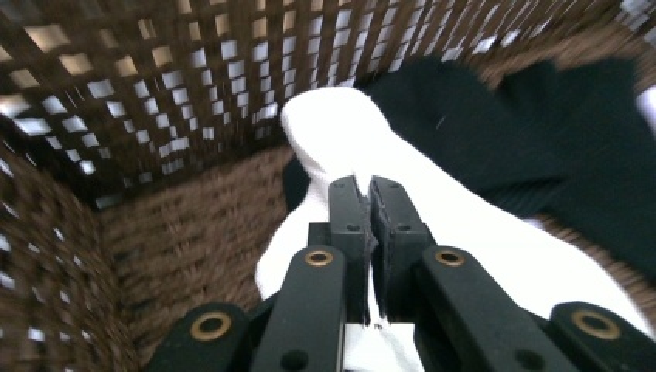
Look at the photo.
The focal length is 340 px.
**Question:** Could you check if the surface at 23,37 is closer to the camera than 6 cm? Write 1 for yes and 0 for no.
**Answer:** 0

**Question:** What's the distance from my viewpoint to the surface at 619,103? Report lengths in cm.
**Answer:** approximately 19.3 cm

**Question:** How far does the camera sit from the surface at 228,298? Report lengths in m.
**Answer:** approximately 0.146 m

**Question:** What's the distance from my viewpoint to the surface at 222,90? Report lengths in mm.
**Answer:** approximately 151 mm

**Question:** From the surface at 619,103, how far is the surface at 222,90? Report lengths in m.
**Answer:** approximately 0.221 m

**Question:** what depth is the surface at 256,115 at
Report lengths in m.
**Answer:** approximately 0.177 m

